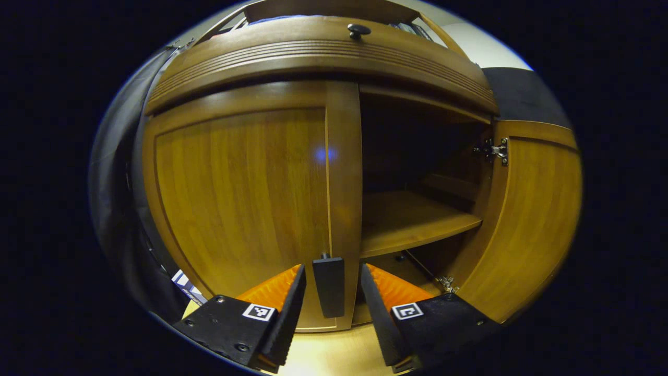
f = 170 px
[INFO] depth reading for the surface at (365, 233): 22.8 cm
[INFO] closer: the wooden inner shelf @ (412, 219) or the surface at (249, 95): The surface at (249, 95)
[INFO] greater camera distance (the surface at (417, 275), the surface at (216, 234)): The surface at (417, 275)
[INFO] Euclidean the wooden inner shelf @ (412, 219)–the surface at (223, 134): 30.1 cm
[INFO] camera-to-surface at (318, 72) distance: 11.9 cm
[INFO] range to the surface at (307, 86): 12.3 cm
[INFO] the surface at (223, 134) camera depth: 12.6 cm
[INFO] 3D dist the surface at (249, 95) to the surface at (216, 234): 16.9 cm
